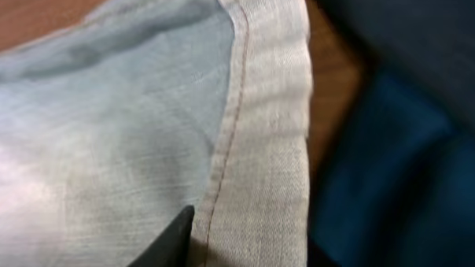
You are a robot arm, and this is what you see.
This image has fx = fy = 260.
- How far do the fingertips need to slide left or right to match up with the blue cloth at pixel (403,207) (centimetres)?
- Right: 6.6 cm.
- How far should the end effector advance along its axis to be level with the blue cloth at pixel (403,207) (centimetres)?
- 0.7 cm.
